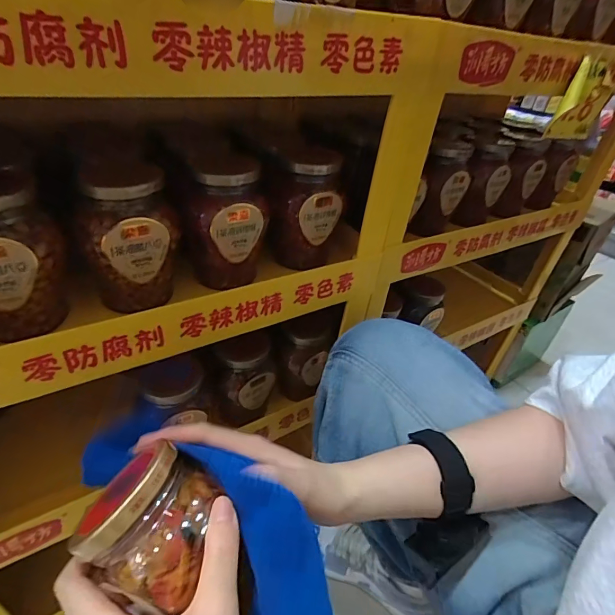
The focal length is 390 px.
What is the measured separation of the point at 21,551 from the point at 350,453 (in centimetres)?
36.4

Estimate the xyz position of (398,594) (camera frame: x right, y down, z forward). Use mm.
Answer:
(125, 402, 566)

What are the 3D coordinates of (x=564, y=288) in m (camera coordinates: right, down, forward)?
(0.574, -0.043, 0.910)

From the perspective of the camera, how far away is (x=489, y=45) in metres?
0.391

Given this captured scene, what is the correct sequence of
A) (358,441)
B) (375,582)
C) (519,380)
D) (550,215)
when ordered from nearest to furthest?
(358,441)
(375,582)
(550,215)
(519,380)

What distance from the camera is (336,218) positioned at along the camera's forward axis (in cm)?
45.2

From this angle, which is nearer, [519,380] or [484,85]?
[484,85]

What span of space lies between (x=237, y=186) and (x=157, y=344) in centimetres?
16.5

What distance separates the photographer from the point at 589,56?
48.1 centimetres

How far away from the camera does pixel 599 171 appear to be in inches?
27.97

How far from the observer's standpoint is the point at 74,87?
22.2 centimetres

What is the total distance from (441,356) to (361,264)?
13.5cm

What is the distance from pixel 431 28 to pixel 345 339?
0.970 ft

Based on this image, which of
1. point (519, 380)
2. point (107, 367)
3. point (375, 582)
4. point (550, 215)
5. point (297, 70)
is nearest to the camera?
point (297, 70)

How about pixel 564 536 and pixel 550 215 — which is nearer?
pixel 564 536

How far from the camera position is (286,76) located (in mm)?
287

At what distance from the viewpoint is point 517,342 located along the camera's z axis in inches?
36.86

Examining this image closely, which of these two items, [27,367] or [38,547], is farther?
[38,547]

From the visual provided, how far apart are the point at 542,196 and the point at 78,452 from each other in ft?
2.806

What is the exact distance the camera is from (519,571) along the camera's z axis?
352mm

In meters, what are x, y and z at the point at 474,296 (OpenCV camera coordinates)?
(0.375, -0.026, 0.906)

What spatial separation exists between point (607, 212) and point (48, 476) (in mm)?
1100

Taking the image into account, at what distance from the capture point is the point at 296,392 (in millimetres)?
580
